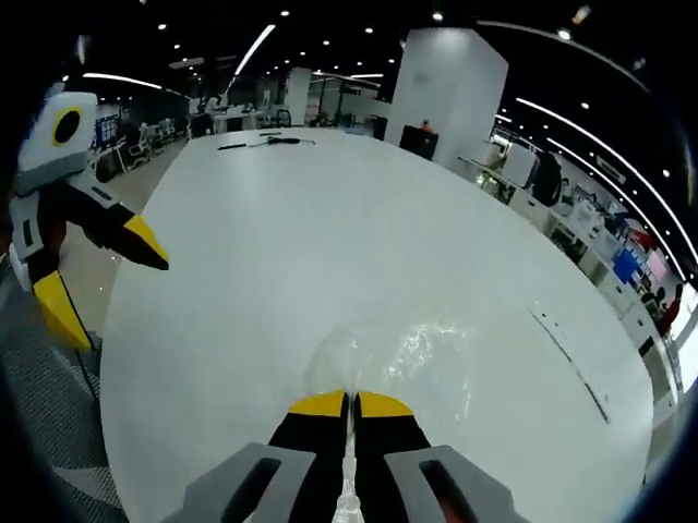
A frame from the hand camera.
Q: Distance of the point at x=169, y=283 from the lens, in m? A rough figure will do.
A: Roughly 0.21 metres from the viewpoint.
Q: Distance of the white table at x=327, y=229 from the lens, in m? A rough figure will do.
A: Roughly 0.35 metres from the viewpoint.
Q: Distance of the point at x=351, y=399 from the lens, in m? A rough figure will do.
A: Roughly 0.11 metres from the viewpoint.
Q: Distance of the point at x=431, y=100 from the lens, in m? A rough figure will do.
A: Roughly 1.85 metres from the viewpoint.
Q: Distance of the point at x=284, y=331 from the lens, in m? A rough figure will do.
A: Roughly 0.21 metres from the viewpoint.
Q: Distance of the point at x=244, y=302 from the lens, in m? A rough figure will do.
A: Roughly 0.22 metres from the viewpoint.
